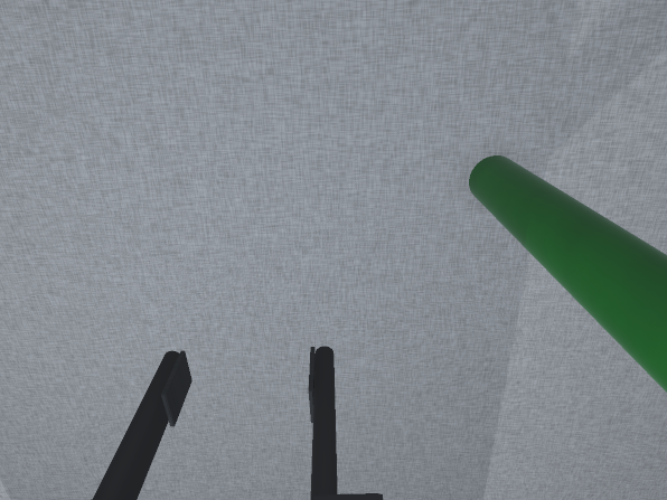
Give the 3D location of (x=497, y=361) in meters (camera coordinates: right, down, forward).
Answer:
(0.378, 0.259, 0.999)

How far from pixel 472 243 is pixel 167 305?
66.3 cm

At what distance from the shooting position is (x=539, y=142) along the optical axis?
2.590ft

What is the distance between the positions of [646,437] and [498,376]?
0.449 m

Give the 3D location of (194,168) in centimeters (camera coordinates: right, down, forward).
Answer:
(-26.3, -15.4, 80.6)

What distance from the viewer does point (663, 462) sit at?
113.8cm

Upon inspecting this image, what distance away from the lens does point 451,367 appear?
3.299 ft

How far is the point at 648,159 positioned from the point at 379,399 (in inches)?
29.43

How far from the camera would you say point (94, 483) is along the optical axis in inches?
46.34

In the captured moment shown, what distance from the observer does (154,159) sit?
0.798 metres

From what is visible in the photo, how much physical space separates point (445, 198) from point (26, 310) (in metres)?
0.935

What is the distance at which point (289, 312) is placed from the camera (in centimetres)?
94.1

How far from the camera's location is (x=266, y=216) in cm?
84.7

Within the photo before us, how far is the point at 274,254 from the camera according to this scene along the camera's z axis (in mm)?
882

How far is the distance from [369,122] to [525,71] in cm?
27.3

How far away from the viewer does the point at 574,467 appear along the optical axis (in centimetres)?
114.6

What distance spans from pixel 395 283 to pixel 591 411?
0.615 meters

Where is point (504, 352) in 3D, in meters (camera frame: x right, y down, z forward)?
(0.390, 0.235, 0.988)
